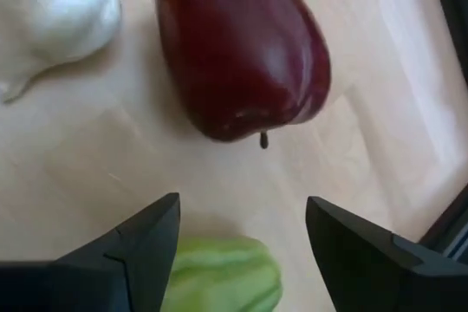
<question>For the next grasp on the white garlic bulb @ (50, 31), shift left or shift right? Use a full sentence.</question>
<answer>In this image, the white garlic bulb @ (50, 31) sits on the gripper's left.</answer>
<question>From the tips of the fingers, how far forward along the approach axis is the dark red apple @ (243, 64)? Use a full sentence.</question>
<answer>In the gripper's forward direction, the gap from the tips to the dark red apple @ (243, 64) measures 0.8 cm.</answer>
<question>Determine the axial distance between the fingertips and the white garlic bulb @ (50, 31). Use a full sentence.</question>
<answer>To be level with the white garlic bulb @ (50, 31), the gripper must still advance 1.0 cm.</answer>
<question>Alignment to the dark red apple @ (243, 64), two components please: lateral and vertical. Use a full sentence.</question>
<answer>Relative to where the gripper currently aims, the dark red apple @ (243, 64) lies 0.2 cm left and 5.2 cm up.</answer>
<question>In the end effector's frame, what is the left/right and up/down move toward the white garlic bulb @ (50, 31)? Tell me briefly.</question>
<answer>Move 6.9 cm left and 6.3 cm up.</answer>
